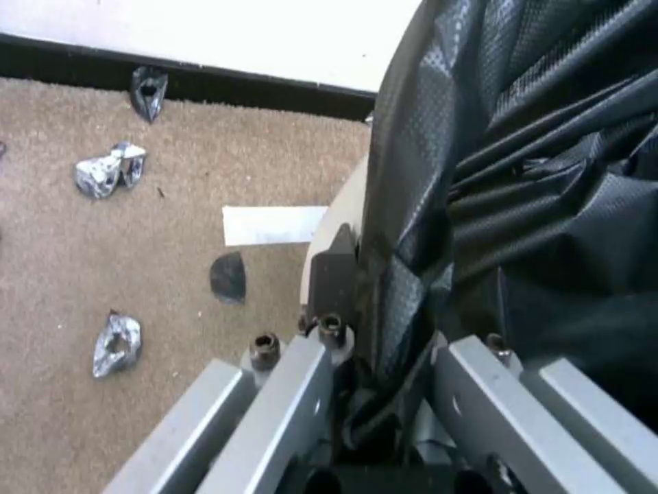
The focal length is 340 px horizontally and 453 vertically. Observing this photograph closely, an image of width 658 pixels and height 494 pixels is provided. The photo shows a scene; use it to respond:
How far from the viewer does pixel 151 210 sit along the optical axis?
48.6cm

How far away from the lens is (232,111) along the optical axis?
1.942 feet

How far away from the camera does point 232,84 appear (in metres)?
0.570

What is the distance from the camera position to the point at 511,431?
71mm

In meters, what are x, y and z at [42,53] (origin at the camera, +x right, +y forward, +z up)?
(-0.405, 0.469, 0.208)

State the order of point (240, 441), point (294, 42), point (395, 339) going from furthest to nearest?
point (294, 42) > point (395, 339) > point (240, 441)

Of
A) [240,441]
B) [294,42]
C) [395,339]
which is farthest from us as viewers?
[294,42]

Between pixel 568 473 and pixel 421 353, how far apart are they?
4.0 cm

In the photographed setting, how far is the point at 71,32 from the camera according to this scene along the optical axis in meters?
0.460

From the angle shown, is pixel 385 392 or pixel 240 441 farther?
pixel 385 392

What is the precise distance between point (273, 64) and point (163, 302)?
335mm

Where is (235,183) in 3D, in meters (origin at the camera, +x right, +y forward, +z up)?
(-0.152, 0.548, 0.081)

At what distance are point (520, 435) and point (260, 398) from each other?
56 millimetres

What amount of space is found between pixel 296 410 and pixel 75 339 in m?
0.445

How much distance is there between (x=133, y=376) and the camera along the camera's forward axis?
0.410 metres

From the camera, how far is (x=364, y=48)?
0.564 metres

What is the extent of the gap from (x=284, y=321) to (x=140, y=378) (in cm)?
19.1

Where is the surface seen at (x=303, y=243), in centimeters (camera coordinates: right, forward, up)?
(-4.0, 55.2, 0.8)

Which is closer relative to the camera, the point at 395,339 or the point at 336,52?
the point at 395,339

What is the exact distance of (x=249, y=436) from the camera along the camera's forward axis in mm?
70

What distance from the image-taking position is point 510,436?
7.1 centimetres

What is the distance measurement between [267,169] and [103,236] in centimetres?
25.4

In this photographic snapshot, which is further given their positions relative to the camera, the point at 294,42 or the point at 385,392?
the point at 294,42
